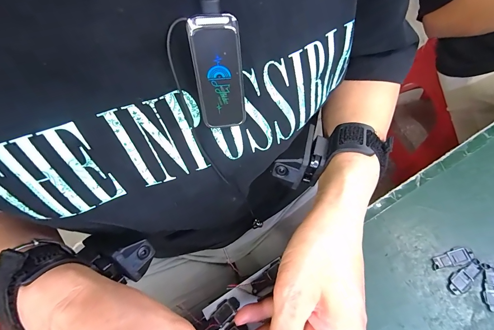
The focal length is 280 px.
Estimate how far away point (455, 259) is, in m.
0.27
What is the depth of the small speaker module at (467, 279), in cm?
25.9
